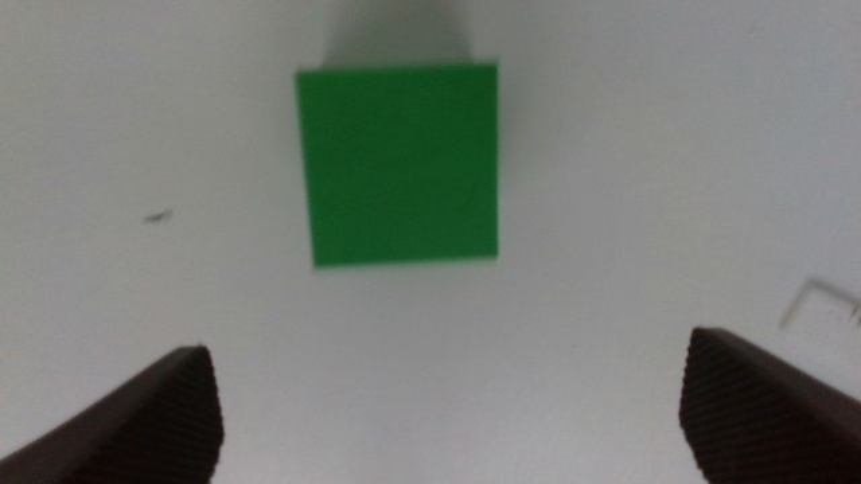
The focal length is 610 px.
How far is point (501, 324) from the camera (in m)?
0.227
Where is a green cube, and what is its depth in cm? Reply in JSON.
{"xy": [398, 164], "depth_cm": 15.5}
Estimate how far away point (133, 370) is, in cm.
22.3
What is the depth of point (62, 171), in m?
0.204
